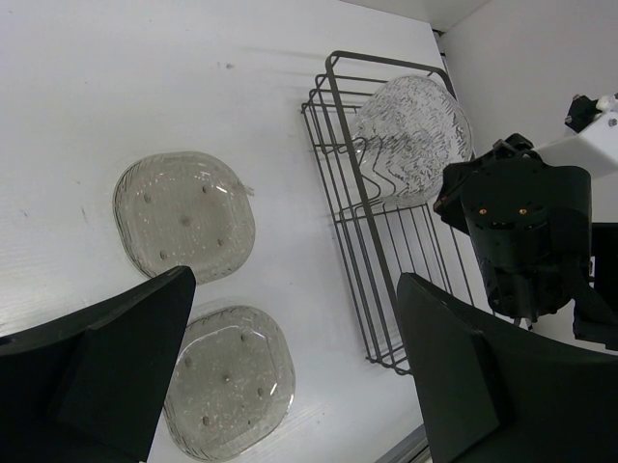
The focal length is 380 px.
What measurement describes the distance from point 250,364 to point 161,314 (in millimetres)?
322

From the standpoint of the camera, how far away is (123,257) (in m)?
0.370

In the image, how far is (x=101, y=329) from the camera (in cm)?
8.6

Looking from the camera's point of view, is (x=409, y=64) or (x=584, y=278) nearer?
(x=584, y=278)

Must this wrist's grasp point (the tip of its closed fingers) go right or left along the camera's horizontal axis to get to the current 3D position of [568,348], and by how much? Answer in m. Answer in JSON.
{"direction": "right", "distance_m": 0.057}

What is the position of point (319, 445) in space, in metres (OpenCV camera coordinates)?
(0.012, 0.250, 0.447)

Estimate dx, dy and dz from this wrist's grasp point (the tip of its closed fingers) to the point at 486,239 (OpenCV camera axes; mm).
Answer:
(121, -14, 95)

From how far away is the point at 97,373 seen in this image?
0.084 metres

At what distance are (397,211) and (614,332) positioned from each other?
15.53 inches

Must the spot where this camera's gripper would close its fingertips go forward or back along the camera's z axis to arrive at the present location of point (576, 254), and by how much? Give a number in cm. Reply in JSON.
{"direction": "forward", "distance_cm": 8.2}

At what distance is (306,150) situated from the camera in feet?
1.748

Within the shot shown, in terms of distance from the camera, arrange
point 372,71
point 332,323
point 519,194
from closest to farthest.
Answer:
point 519,194, point 332,323, point 372,71

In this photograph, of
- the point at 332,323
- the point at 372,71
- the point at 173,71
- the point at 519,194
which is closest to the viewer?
the point at 519,194

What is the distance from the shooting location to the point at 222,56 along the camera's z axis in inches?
19.17

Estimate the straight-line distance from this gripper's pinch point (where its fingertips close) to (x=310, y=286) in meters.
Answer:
0.342

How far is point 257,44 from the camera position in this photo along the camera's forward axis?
20.64 inches

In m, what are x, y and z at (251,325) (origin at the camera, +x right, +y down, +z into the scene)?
(-0.065, 0.102, 0.429)

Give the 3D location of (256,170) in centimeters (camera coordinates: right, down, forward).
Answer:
(-6.6, -8.2, 47.9)

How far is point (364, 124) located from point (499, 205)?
28.5 centimetres

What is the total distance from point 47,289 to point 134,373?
0.292 metres

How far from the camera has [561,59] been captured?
0.709 m

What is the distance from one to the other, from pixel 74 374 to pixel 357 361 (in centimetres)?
46.4

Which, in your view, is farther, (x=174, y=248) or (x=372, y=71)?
(x=372, y=71)

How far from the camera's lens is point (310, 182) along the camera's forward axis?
525 millimetres

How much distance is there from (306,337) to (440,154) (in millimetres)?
283

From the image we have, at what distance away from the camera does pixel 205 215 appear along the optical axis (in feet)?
1.403
